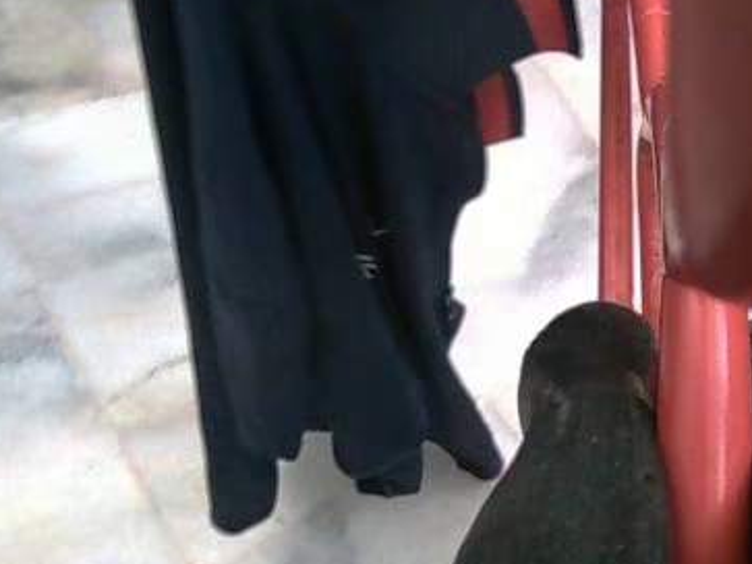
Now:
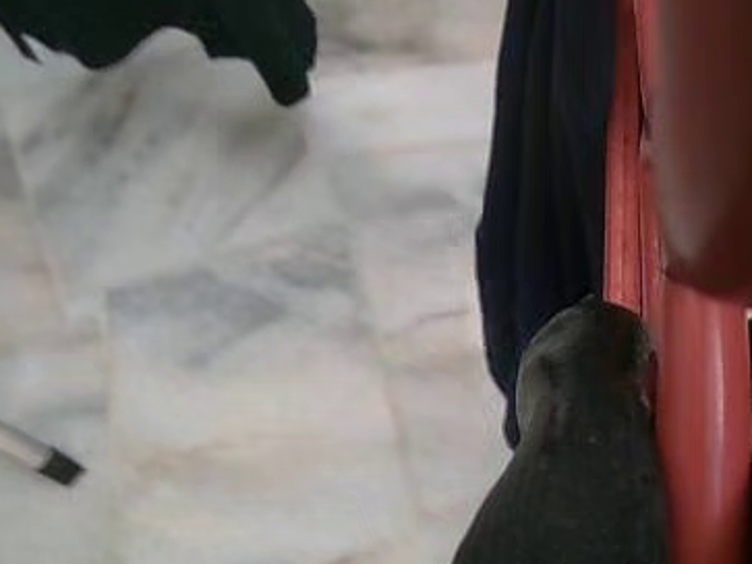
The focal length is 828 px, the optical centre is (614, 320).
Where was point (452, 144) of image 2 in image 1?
[146, 180]
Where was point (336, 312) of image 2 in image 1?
[46, 382]
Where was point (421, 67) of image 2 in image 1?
[95, 101]
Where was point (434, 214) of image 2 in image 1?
[140, 258]
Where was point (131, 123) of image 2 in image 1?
out of view
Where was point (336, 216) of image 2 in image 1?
[23, 279]
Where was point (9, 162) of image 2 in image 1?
out of view
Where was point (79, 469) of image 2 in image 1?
out of view
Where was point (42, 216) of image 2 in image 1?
out of view
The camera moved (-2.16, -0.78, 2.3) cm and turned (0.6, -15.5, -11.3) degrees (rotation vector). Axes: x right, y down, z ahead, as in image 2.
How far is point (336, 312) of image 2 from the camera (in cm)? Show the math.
Match in image 1: (46, 382)
Lens distortion: too large to triangulate
Depth ~ 85.3 cm
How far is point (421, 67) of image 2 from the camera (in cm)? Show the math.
Match in image 1: (95, 101)
Lens distortion: too large to triangulate
Depth ~ 98.1 cm
